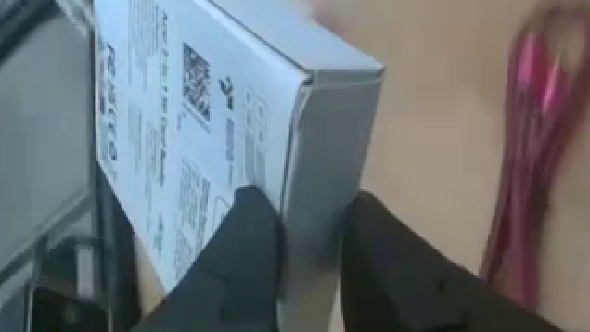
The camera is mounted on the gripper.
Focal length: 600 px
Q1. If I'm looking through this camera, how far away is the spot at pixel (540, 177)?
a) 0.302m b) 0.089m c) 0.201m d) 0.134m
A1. c) 0.201m

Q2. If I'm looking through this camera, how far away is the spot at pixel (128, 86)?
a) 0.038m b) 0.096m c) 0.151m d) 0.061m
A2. c) 0.151m

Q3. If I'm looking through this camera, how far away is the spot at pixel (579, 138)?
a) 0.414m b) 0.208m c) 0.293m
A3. b) 0.208m

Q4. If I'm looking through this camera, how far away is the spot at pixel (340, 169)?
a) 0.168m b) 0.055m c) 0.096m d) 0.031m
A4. c) 0.096m

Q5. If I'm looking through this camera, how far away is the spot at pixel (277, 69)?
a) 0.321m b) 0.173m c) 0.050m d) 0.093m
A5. d) 0.093m

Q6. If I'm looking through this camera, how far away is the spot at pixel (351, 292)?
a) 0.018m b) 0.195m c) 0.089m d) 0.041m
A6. c) 0.089m

